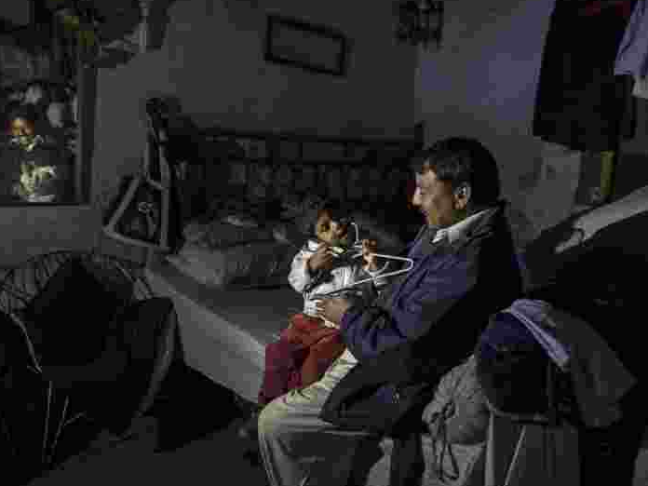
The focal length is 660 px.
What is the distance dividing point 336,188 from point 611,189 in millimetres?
1863

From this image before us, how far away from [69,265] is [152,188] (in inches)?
26.3

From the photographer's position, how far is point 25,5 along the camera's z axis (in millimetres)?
3597

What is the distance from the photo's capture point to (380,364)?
6.77ft

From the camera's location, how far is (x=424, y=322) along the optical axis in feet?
6.65

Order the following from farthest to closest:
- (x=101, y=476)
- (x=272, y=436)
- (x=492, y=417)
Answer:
(x=101, y=476) > (x=272, y=436) > (x=492, y=417)

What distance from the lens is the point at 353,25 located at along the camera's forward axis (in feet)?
16.4

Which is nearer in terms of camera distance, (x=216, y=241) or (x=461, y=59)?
(x=216, y=241)

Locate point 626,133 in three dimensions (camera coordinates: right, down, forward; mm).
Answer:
(1707, -620, 3867)

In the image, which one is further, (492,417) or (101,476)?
(101,476)

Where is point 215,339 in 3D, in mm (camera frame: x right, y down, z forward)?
(-541, 479, 3281)

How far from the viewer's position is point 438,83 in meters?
5.24

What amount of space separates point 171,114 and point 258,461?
229cm

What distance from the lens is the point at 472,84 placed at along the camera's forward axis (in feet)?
16.3

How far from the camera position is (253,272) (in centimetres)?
367

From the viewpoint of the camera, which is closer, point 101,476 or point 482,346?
point 482,346

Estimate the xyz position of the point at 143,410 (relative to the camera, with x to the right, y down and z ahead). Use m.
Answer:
(-0.89, 0.83, 3.25)

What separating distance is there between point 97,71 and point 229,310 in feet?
5.84

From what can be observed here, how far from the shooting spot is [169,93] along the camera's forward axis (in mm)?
4281

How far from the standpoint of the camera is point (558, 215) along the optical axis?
4.45 meters

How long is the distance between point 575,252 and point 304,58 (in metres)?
2.42

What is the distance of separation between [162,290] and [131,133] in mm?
1072

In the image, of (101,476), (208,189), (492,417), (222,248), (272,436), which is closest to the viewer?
(492,417)
